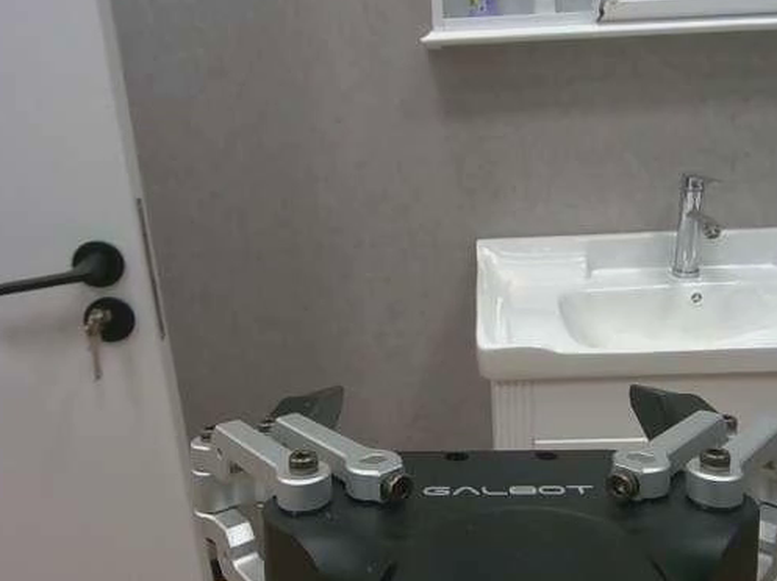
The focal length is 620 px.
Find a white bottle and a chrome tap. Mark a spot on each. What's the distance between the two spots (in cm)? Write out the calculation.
White bottle: pixel (544, 5), depth ≈ 104.8 cm
Chrome tap: pixel (694, 220), depth ≈ 111.8 cm
Offset across the image ≈ 46.1 cm
Depth offset = 111.8 - 104.8 = 7.0 cm
Distance = √(offset across the image² + depth offset²) = √(46.1² + 7.0²) = 46.6 cm
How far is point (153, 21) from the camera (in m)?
1.143
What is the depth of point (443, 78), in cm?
115.1
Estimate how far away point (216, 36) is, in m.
1.145
